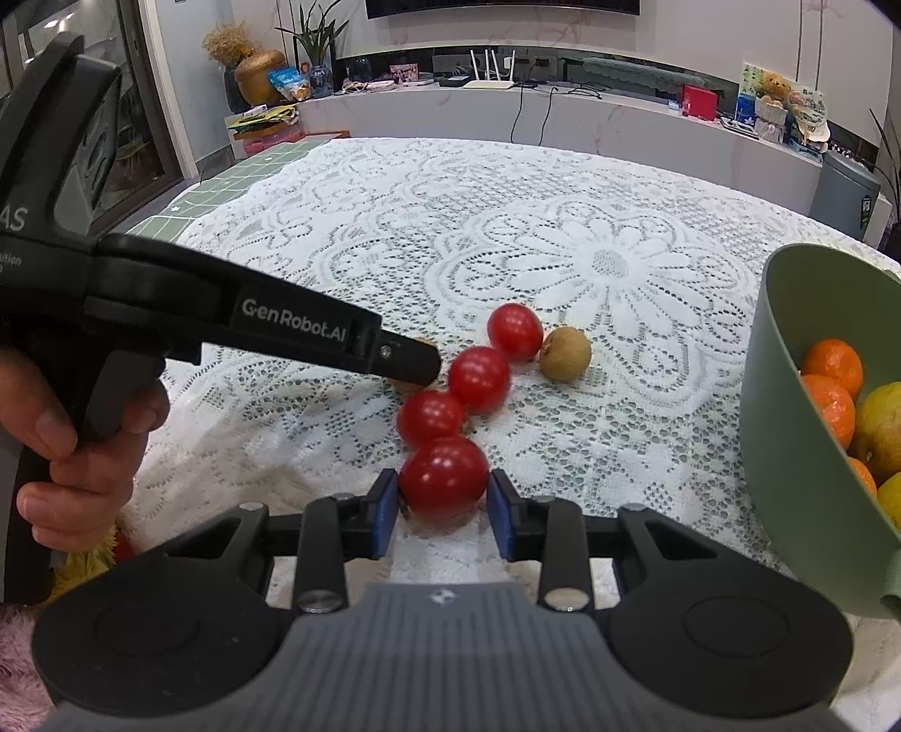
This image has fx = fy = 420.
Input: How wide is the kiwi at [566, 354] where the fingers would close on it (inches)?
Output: roughly 1.0 in
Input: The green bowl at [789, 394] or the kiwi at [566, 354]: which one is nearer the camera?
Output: the green bowl
